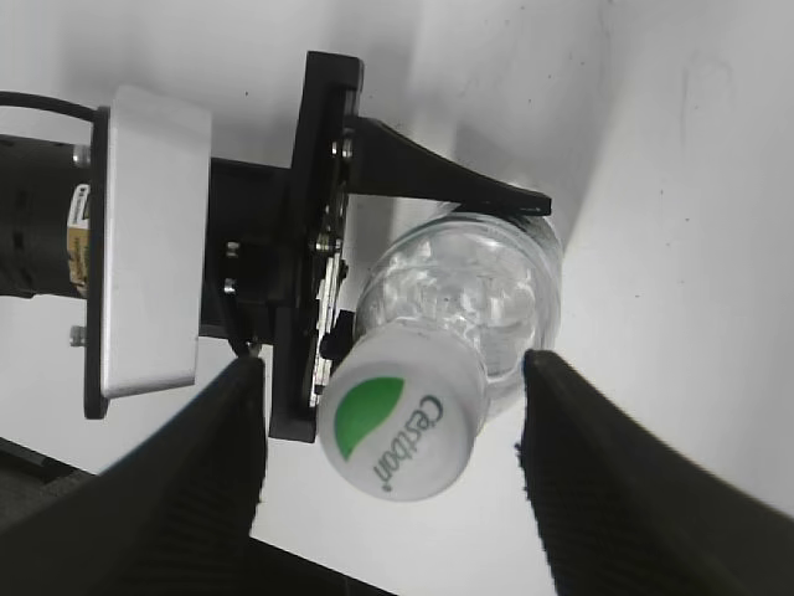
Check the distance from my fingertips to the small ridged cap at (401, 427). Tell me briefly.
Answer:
Around 0.8 cm to the small ridged cap at (401, 427).
